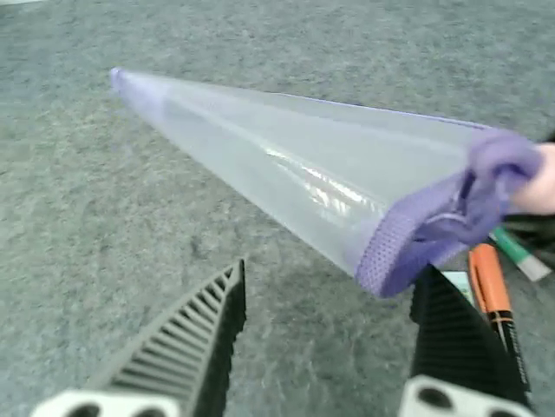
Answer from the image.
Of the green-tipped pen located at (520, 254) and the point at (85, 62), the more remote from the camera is the point at (85, 62).
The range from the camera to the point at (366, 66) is 13 inches.
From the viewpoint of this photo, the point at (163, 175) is 11 inches away.
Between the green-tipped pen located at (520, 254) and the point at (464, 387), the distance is 8 inches.
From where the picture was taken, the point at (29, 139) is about 12 inches away.
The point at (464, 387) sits 3 inches from the camera.
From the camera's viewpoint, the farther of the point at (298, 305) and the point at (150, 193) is the point at (150, 193).
